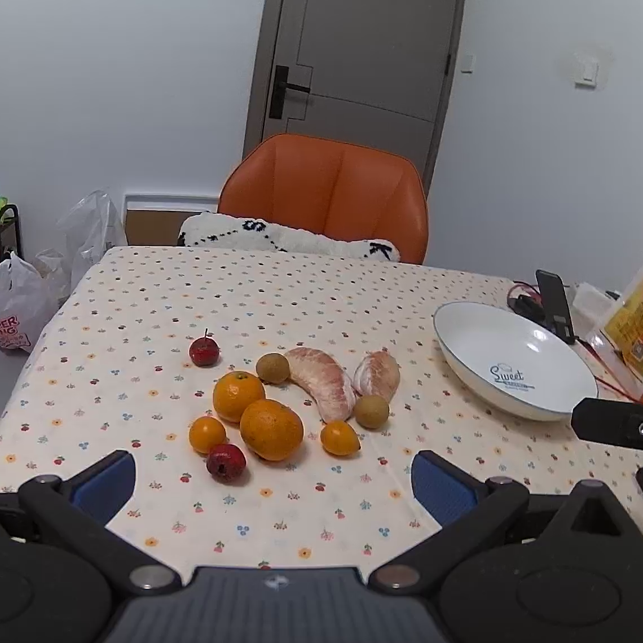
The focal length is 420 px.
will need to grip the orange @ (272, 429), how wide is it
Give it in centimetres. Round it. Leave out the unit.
4

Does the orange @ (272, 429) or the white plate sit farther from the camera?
white plate

